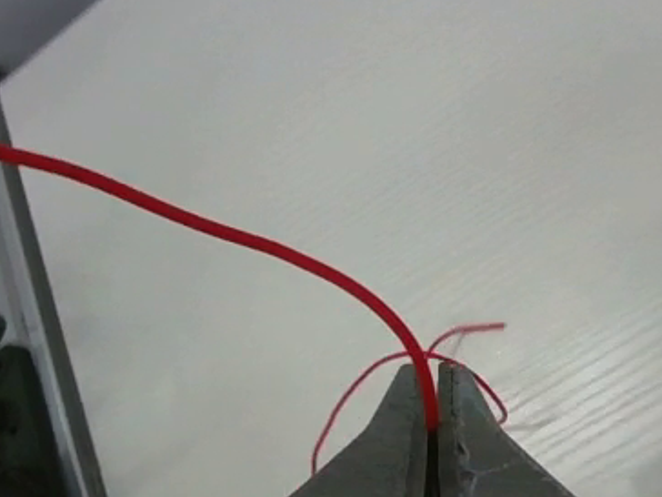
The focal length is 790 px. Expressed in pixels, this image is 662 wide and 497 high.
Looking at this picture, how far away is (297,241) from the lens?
0.383 metres

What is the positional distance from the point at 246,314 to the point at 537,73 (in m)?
0.176

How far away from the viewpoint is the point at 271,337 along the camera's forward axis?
0.376m

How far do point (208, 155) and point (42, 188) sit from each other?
0.404 ft

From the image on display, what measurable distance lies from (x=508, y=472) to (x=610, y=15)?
0.288 m

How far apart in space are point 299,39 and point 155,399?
0.645 ft

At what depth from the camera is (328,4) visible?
0.412m

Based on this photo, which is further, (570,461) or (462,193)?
(462,193)

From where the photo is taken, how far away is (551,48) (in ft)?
1.109

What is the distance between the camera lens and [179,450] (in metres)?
0.387

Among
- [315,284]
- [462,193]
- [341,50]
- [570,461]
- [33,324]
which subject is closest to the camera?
[570,461]

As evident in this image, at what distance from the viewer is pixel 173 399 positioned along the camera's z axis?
0.398 metres

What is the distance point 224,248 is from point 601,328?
7.65 inches

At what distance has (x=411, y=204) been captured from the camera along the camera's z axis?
0.355 metres

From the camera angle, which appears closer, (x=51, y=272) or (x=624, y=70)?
(x=624, y=70)

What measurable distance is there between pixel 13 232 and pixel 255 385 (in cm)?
20.3

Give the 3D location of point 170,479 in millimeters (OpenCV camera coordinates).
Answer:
(-76, 111, 386)

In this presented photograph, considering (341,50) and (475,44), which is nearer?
(475,44)

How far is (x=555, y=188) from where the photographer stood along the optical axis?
32.0 cm

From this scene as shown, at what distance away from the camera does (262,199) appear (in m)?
0.401

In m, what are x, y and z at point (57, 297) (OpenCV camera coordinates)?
(-0.150, 0.028, 0.460)

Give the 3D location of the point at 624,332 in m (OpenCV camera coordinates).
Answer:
(0.113, 0.032, 0.289)

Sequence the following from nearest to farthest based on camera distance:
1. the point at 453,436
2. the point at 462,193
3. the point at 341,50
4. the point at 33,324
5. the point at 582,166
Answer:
1. the point at 453,436
2. the point at 582,166
3. the point at 462,193
4. the point at 341,50
5. the point at 33,324
